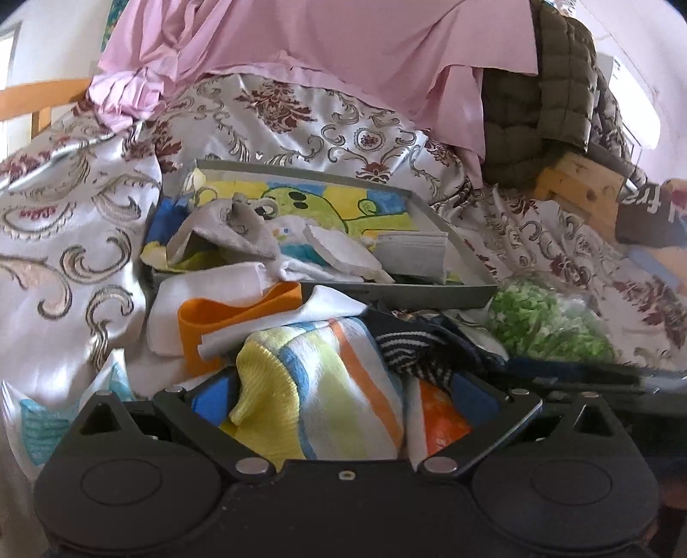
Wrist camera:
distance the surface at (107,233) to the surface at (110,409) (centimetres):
19.7
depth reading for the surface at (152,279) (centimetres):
21.6
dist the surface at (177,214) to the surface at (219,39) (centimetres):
76.5
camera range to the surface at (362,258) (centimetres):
30.6
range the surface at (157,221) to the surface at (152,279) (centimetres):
6.7
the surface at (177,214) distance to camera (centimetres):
26.9
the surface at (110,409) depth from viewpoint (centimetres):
7.2
